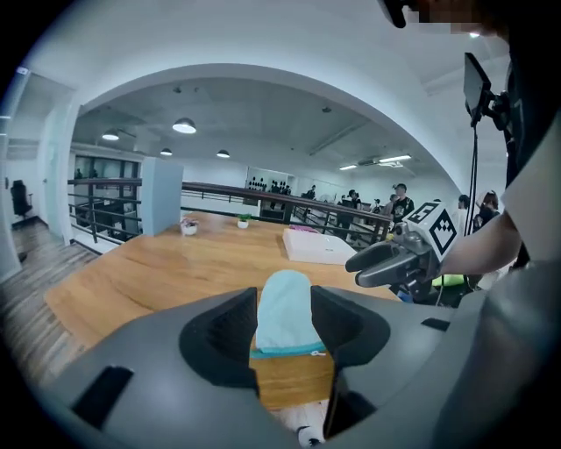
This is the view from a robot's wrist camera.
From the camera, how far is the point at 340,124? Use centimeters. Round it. 318 cm
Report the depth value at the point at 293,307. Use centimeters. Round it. 26 cm
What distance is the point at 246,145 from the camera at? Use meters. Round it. 5.31 m
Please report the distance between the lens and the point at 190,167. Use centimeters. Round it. 539 cm
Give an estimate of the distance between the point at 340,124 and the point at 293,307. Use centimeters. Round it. 461 cm
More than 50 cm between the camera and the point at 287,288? no
